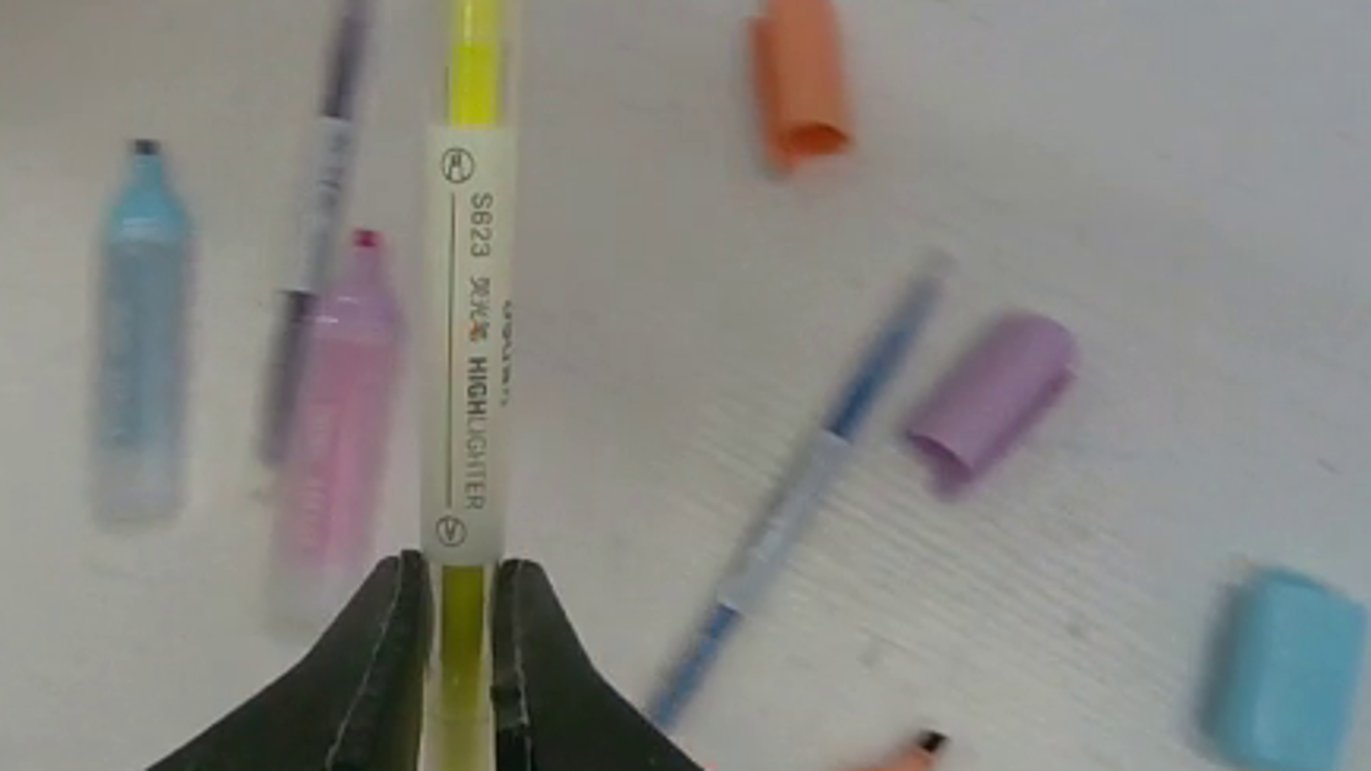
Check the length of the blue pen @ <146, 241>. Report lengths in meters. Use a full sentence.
The longest visible dimension of the blue pen @ <146, 241> is 0.104 m.

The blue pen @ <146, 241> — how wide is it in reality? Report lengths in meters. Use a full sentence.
The true width of the blue pen @ <146, 241> is 0.024 m.

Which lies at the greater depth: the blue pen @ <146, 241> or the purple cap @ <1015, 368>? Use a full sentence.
Of the blue pen @ <146, 241> and the purple cap @ <1015, 368>, the more remote from the camera is the blue pen.

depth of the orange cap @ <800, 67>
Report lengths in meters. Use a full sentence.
Relative to the camera, the orange cap @ <800, 67> sits at a depth of 0.301 m.

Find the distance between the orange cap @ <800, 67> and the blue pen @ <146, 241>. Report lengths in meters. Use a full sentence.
The distance of the orange cap @ <800, 67> from the blue pen @ <146, 241> is about 0.174 m.

